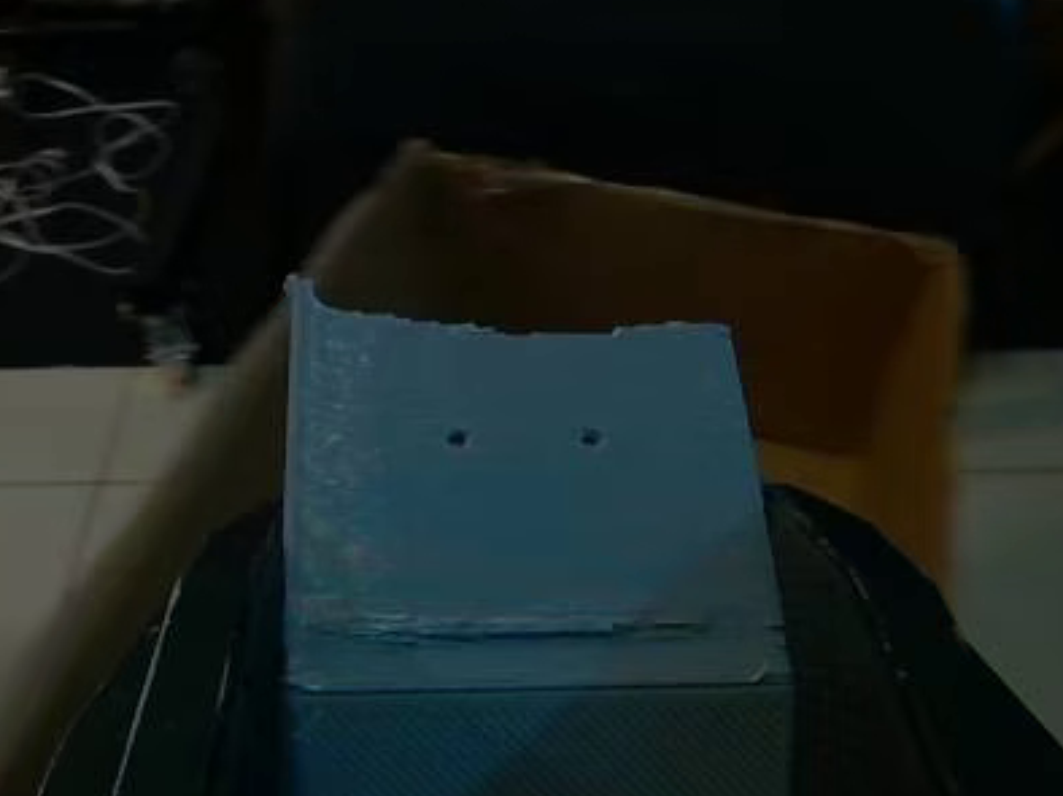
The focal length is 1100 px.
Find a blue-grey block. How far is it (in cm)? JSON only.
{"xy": [538, 692], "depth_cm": 8.3}
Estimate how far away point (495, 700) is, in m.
0.083
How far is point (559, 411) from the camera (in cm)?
10.0
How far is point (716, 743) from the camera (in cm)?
8.6
